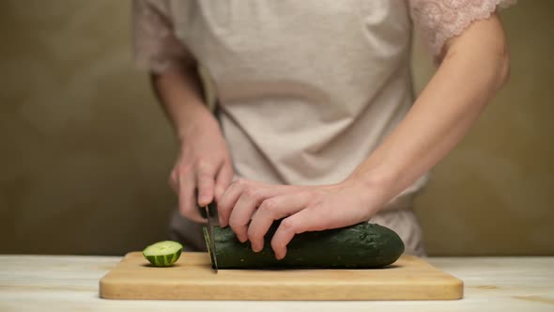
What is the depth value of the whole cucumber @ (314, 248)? Roughly 3.7 feet from the viewpoint.
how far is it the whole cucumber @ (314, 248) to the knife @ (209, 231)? My estimate is 0.4 feet.
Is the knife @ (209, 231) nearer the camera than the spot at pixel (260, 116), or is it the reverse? Looks like the knife @ (209, 231).
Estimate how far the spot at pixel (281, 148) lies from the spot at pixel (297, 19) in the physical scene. ~0.5 feet
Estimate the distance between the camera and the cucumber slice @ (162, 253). It's roughly 3.8 feet from the lens.
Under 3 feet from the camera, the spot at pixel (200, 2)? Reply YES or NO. NO
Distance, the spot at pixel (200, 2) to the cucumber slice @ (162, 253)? ~1.4 feet
